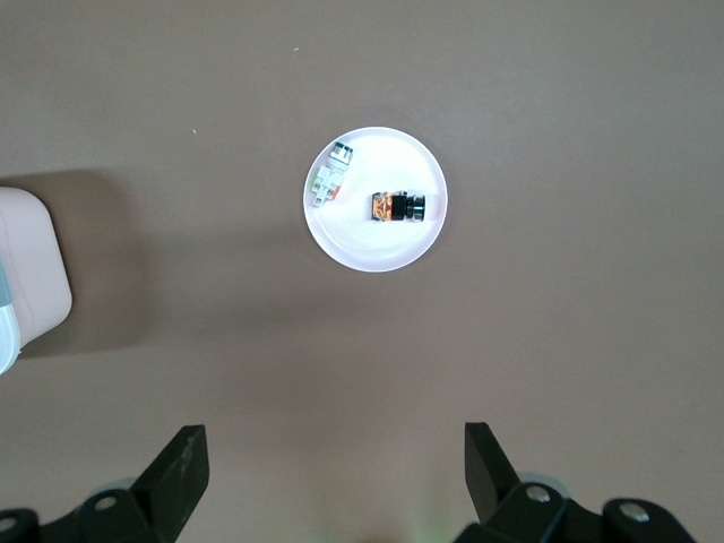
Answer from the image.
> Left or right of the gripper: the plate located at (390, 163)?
right
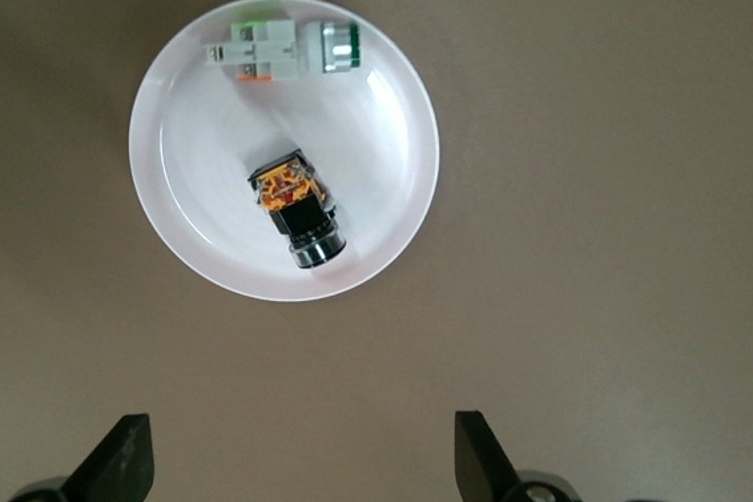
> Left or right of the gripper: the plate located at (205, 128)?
left
